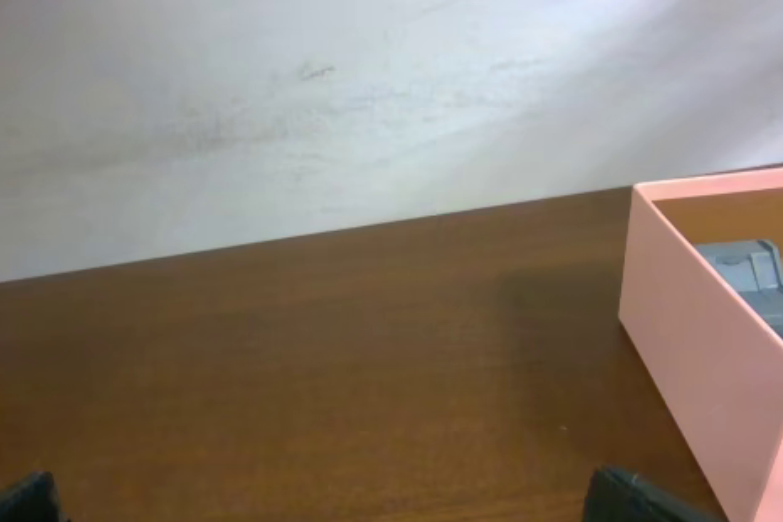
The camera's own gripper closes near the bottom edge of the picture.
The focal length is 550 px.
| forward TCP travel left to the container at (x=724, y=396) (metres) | 0.139 |
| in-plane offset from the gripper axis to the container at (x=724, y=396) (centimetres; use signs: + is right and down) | [+18.5, +7.8] |
